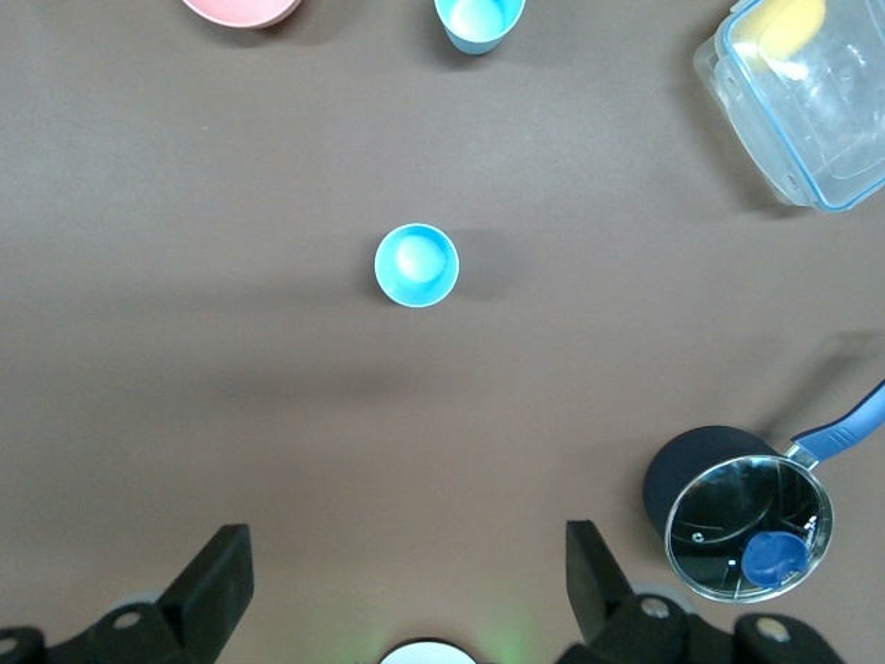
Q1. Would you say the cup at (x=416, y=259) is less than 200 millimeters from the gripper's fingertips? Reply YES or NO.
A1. NO

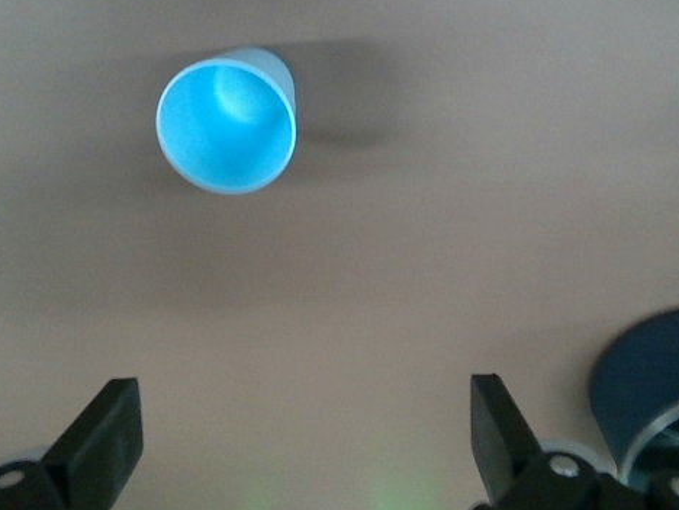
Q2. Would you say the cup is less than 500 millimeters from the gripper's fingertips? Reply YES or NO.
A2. YES

